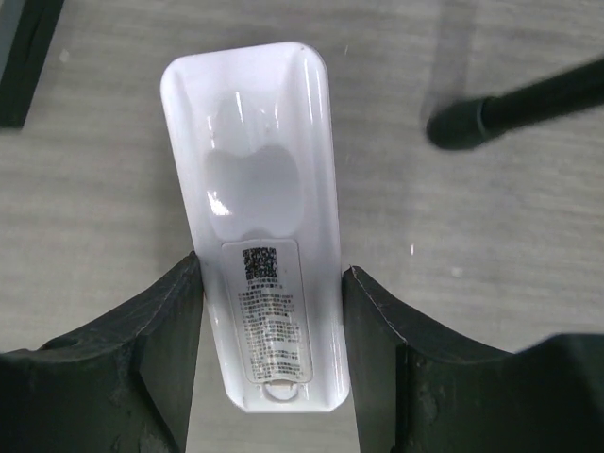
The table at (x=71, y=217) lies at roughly 16 centimeters from the camera.
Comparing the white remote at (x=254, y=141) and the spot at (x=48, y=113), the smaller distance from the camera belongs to the white remote at (x=254, y=141).
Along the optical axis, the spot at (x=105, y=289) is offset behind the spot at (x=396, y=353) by 8 centimeters.
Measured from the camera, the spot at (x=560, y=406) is 4 centimeters away.
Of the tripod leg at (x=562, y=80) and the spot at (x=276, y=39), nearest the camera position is the tripod leg at (x=562, y=80).
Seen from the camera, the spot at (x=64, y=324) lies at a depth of 16 centimeters.
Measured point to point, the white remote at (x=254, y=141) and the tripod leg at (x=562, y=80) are 9 centimeters apart.
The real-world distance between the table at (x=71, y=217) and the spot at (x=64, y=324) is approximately 4 centimeters.
